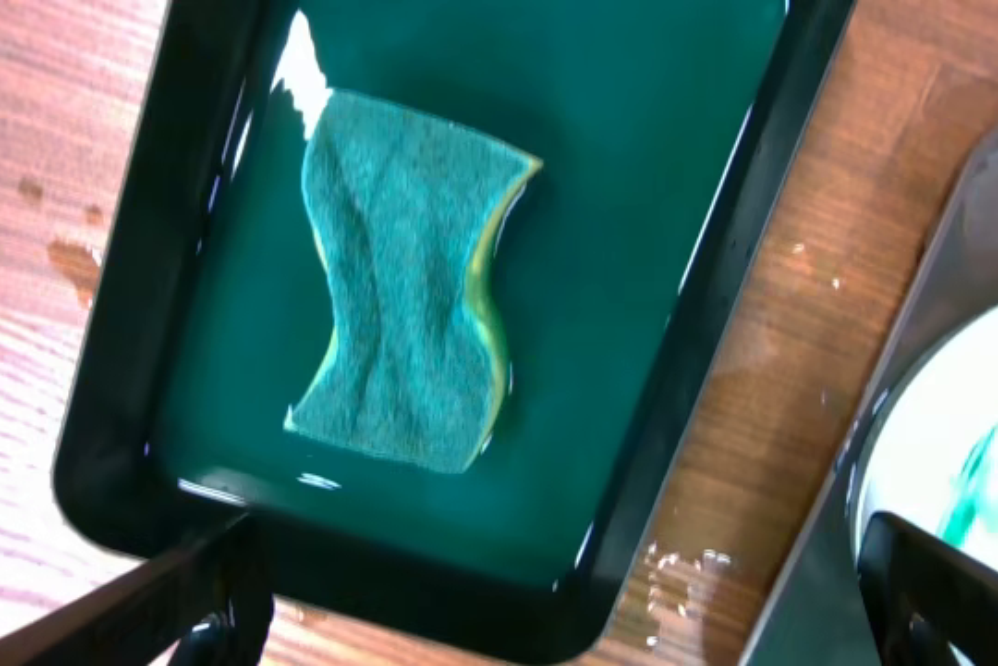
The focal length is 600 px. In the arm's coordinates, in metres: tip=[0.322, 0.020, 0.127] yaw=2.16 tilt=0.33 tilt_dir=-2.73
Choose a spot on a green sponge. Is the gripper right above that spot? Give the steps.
Green sponge: at (414, 184)
Spot straight below the gripper: (542, 374)
Offset right in the picture ≈ -0.040 m
Offset up in the picture ≈ 0.068 m
Picture right, in the arm's axes = (cos(yaw), sin(yaw)) = (cos(2.16), sin(2.16)) = (-0.556, 0.831)
Picture up, in the arm's axes = (-sin(yaw), cos(yaw)) = (-0.831, -0.556)
Move = offset right · picture right + offset up · picture up = -0.040 · (-0.556, 0.831) + 0.068 · (-0.831, -0.556) = (-0.034, -0.071) m
New position = tip + move = (0.322, 0.020) + (-0.034, -0.071) = (0.288, -0.051) m
Length of the move = √((-0.034)² + (-0.071)²) = 0.079 m
Lined up (within 0.02 m)? 0.079 ≥ 0.02, so no
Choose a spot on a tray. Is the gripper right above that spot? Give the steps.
Tray: at (514, 607)
Spot straight below the gripper: (542, 374)
Offset right in the picture ≈ -0.011 m
Offset up in the picture ≈ -0.090 m
Picture right, in the arm's axes = (cos(yaw), sin(yaw)) = (cos(2.16), sin(2.16)) = (-0.556, 0.831)
Picture up, in the arm's axes = (-sin(yaw), cos(yaw)) = (-0.831, -0.556)
Move = offset right · picture right + offset up · picture up = -0.011 · (-0.556, 0.831) + (-0.090) · (-0.831, -0.556) = (0.081, 0.041) m
New position = tip + move = (0.322, 0.020) + (0.081, 0.041) = (0.403, 0.061) m
Length of the move = √(0.081² + 0.041²) = 0.091 m
Lined up (within 0.02 m)? 0.091 ≥ 0.02, so no
